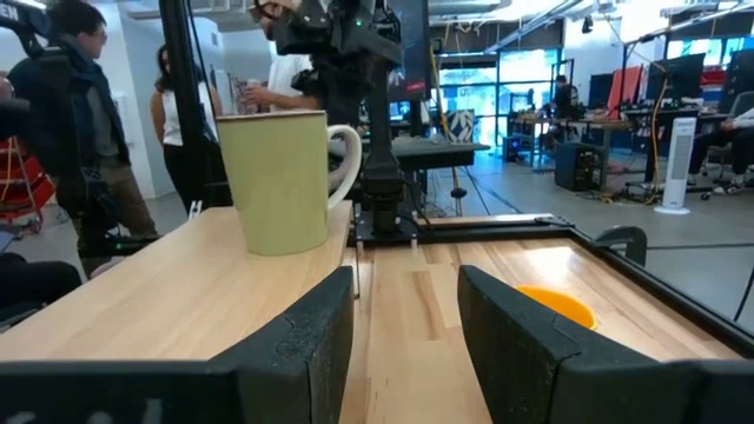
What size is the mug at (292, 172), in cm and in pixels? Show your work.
Actual size ≈ 11.4 cm
Edge pixels: (287, 112), (299, 250)
Size in pixels = √((299 - 287)² + (250 - 112)²) = 139 px
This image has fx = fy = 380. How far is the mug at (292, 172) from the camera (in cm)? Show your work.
Depth = focal length × actual size / size in pixels = 380 × 11.4 / 139 = 31.2 cm
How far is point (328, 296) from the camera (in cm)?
8.5
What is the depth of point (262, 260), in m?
0.32
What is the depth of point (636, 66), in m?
4.73
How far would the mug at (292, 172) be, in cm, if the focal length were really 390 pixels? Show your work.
Depth = focal length × actual size / size in pixels = 390 × 11.4 / 139 = 32.0 cm
